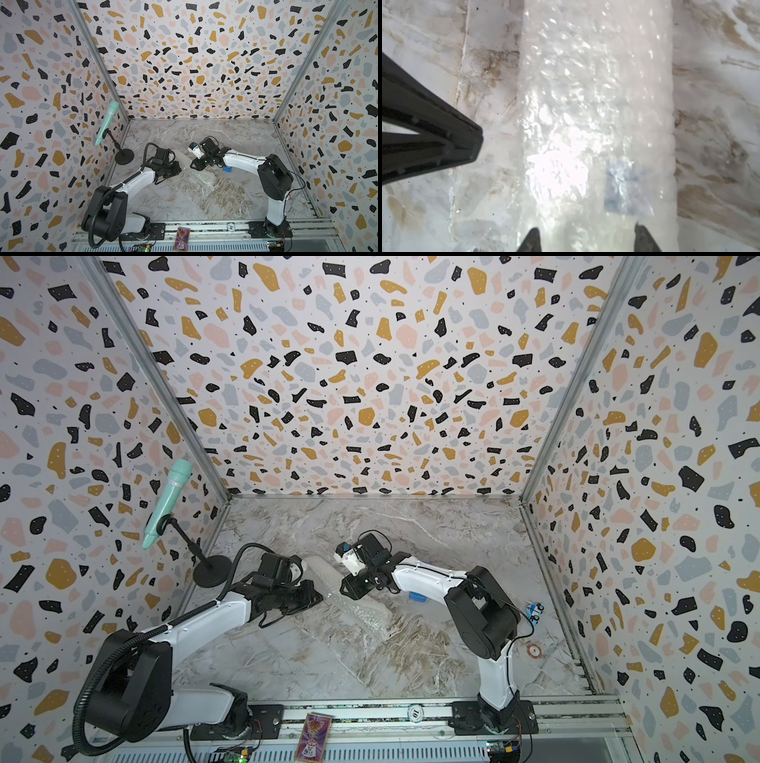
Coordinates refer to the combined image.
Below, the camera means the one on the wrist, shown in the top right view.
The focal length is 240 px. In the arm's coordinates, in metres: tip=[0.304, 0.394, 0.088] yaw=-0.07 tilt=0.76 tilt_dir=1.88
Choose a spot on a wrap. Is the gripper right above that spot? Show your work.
Wrap: pixel (595, 38)
Going straight down, the gripper lands at: (623, 211)
Offset right in the image ≈ -0.002 m
Offset up in the image ≈ 0.088 m
Image right, in the arm's axes = (cos(yaw), sin(yaw)) = (cos(-0.07), sin(-0.07)) = (0.998, -0.070)
Image up, in the arm's axes = (-sin(yaw), cos(yaw)) = (0.070, 0.998)
Move = offset right × image right + offset up × image up = -0.002 × (0.998, -0.070) + 0.088 × (0.070, 0.998) = (0.004, 0.088) m
Target = tip + move = (0.304, 0.394) + (0.004, 0.088) = (0.308, 0.482) m
Length of the move = √(0.004² + 0.088²) = 0.088 m
Lined up (within 0.02 m)? 0.088 ≥ 0.02, so no
